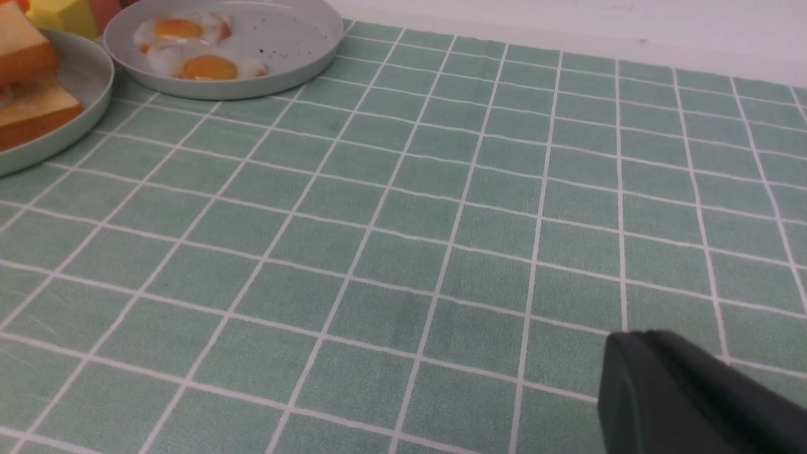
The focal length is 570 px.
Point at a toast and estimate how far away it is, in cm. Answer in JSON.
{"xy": [43, 106], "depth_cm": 37.0}
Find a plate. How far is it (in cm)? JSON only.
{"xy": [292, 29], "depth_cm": 51.3}
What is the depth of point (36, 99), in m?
0.372
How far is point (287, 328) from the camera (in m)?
0.279
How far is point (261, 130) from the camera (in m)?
0.402
